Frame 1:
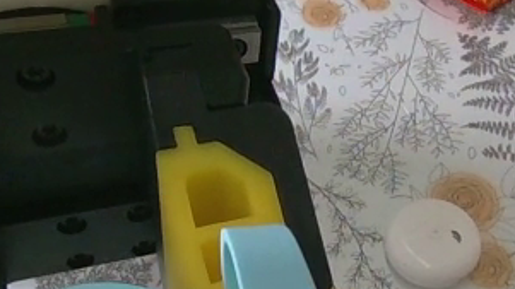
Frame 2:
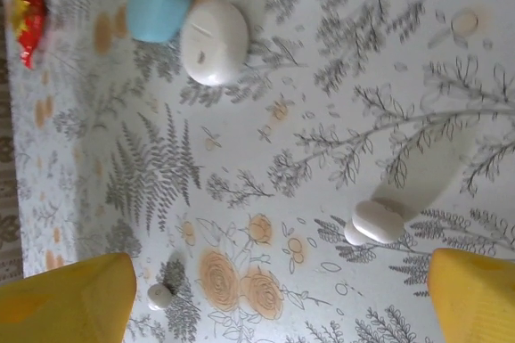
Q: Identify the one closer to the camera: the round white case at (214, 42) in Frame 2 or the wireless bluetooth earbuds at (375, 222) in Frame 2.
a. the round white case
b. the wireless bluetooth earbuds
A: b. the wireless bluetooth earbuds
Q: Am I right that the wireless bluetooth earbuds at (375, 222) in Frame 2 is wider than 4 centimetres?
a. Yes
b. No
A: b. No
